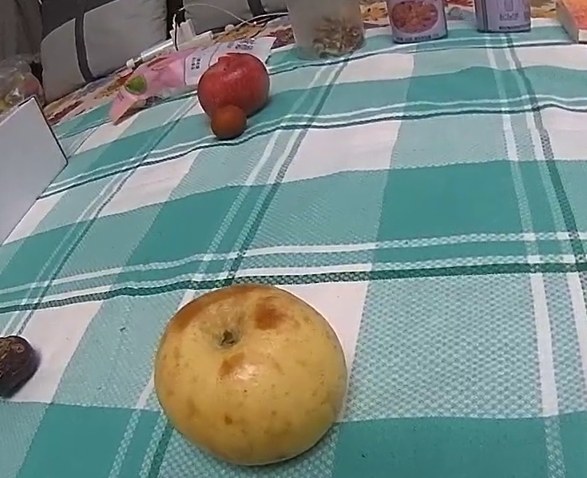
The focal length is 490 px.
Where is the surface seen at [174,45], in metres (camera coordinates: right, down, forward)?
(-0.356, -0.558, 1.307)

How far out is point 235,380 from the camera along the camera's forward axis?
14.6cm

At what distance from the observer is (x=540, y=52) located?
419 mm

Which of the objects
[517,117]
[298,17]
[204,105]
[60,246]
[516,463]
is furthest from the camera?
[298,17]

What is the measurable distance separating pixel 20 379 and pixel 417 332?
0.231 metres

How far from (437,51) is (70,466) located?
0.480 meters

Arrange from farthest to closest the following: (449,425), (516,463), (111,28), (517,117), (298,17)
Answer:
(111,28)
(298,17)
(517,117)
(449,425)
(516,463)

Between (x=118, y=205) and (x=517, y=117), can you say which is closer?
(x=517, y=117)

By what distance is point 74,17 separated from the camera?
146.2 cm

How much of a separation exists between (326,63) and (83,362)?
404mm

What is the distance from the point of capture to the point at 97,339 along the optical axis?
0.866 ft

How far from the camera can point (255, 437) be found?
0.480 ft

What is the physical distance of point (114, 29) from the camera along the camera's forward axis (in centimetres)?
143.1

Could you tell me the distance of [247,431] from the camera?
14.6cm

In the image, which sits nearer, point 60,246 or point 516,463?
point 516,463

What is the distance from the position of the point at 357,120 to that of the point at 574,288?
0.234 metres

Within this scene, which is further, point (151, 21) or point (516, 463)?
point (151, 21)

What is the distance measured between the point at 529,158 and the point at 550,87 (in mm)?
123

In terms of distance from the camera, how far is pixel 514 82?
1.207 ft

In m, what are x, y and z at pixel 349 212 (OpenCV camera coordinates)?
(0.031, -0.015, 0.279)

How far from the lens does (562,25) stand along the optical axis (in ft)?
1.576

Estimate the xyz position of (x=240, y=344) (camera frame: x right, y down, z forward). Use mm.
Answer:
(-17, 33, 154)

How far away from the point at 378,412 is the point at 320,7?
0.483 m
